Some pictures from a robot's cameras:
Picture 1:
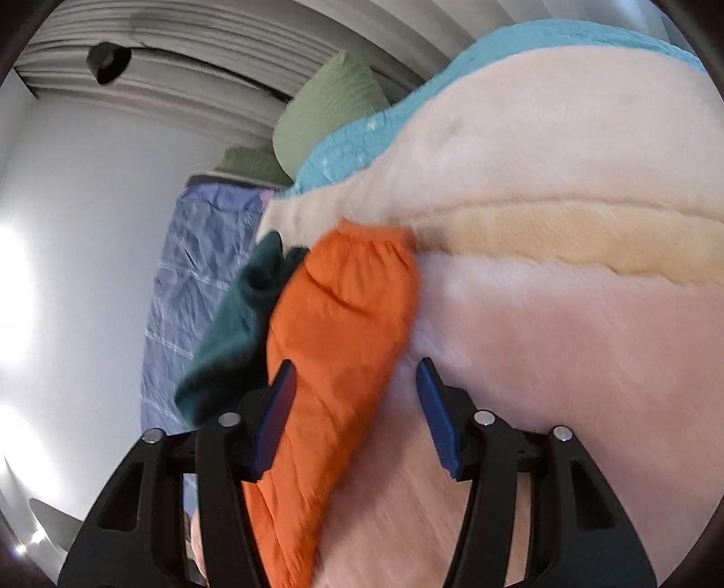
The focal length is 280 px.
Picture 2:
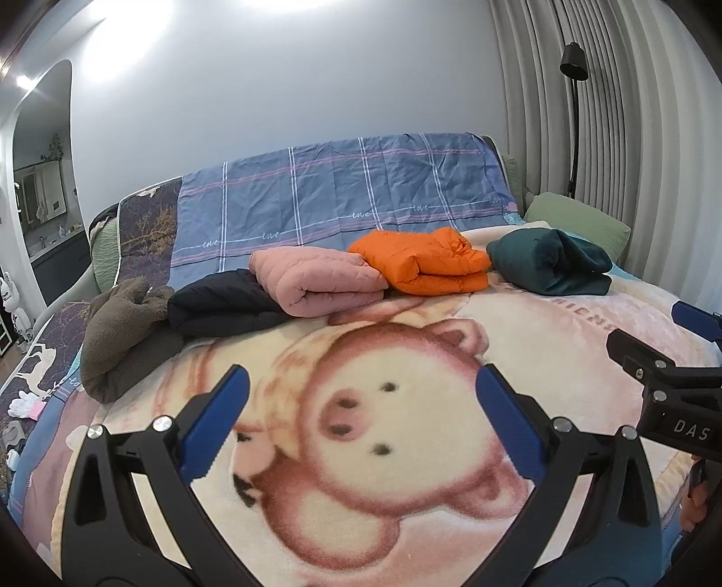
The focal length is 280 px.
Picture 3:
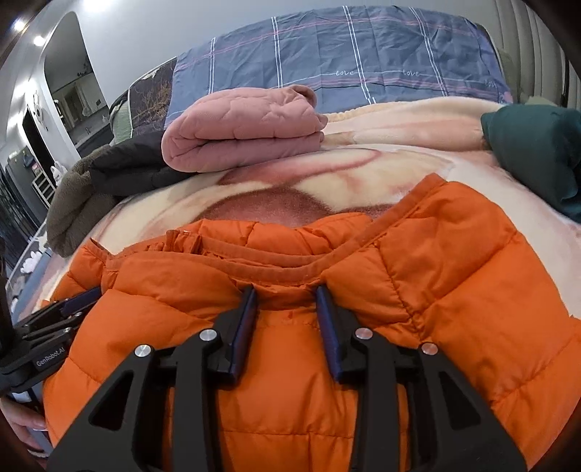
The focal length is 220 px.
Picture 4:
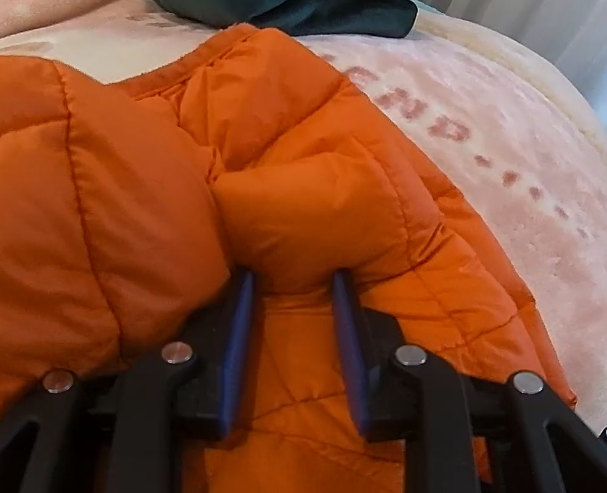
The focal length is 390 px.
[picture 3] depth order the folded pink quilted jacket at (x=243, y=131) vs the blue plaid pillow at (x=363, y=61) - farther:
The blue plaid pillow.
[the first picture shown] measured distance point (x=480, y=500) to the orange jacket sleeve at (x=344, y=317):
4 inches.
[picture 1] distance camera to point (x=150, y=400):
35 inches.
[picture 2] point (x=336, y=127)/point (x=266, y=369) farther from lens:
Point (x=336, y=127).
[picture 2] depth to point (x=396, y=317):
18 inches.
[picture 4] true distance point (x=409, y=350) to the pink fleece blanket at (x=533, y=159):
9 inches.
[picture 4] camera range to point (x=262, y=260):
4 inches.
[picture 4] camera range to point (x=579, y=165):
11 inches.
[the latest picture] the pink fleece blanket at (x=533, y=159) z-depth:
9 inches.
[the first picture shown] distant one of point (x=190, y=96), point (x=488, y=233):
Point (x=190, y=96).
